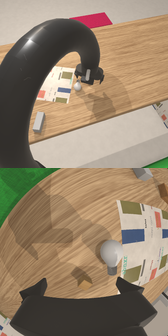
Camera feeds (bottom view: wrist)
Q: Seen from the camera, which is farther off, the block at column 84, row 282 or the bulb at column 111, row 255? Reply in plain English.
A: The block is the more distant one.
Q: Point column 72, row 204 is how far from the camera (centimeters)? Reply in plain English.
A: It's roughly 10.6 cm from the lens.
Q: How far do you reckon the bulb at column 111, row 255 is from the block at column 84, row 282 (centimeters)? Reply in plain English.
A: Best guess: 6.4 cm.
Q: Need the closer of point column 19, row 279 and point column 131, row 191 to the camera. Reply in plain English.
A: Point column 131, row 191.
Q: Find the depth of point column 52, row 259. Answer in centimeters. Reply in plain English.
A: 12.7 cm or so.
Q: Any idea how far point column 60, row 184 is from point column 72, row 204 (centimeters)? Reply in plain English.
A: I'd say 4.8 cm.
